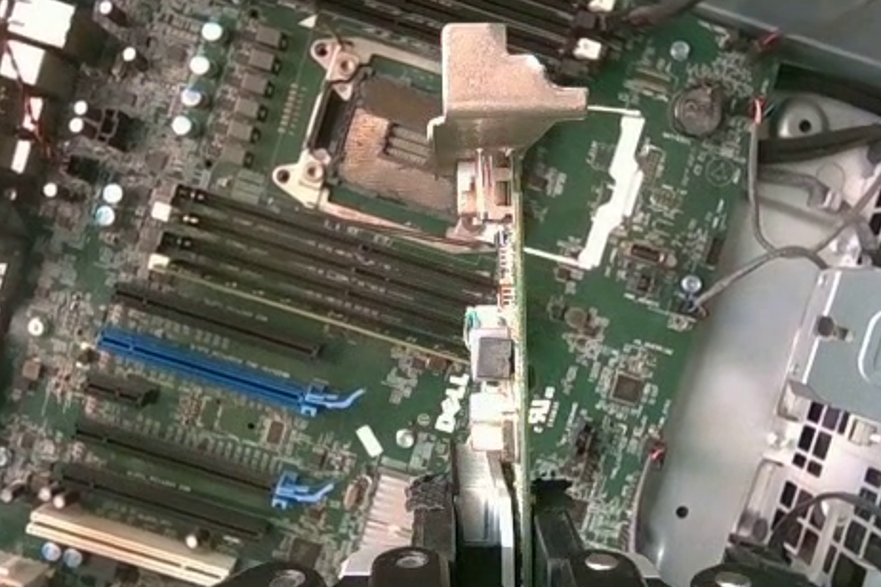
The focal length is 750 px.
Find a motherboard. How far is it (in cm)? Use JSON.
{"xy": [283, 307], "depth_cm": 31.9}
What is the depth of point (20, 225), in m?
0.318
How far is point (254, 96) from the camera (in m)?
0.317
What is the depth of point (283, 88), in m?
0.318
